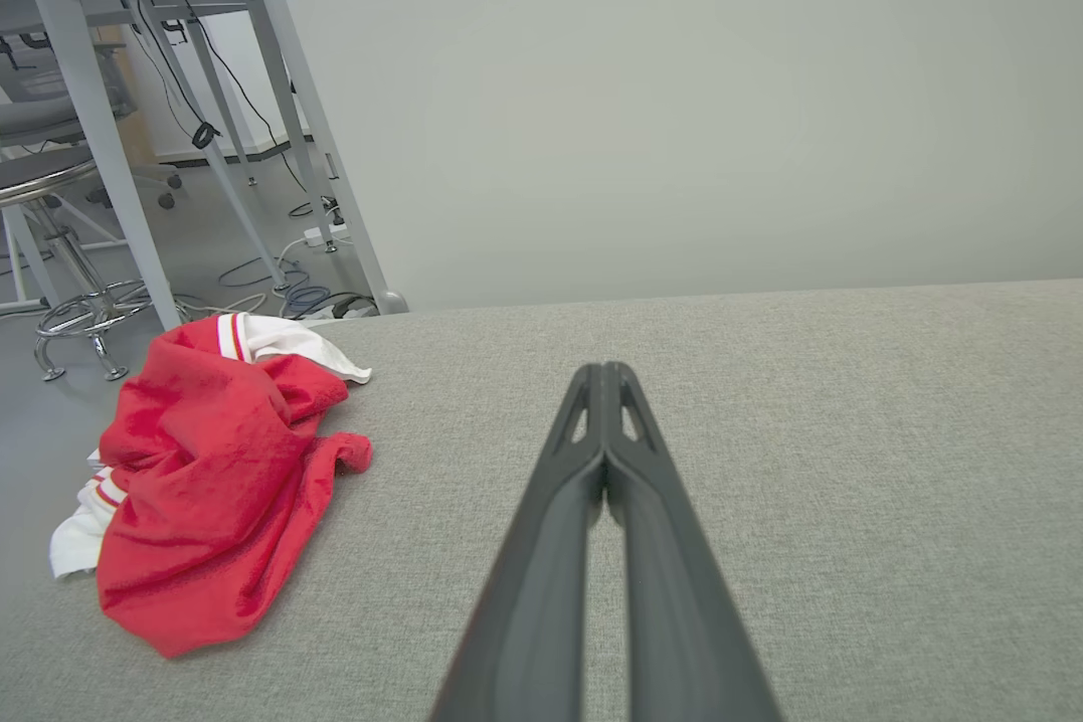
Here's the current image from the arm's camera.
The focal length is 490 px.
Query: If someone looks at a mirrored copy of this photo, which side, right or left, should they search for the garment @ column 204, row 499? Format: JSON
Result: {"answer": "right"}
Query: If someone blew on the garment @ column 204, row 499 from the side facing away from the middle of the photo, which way would it drift in the image, left or right? Format: JSON
Result: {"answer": "right"}
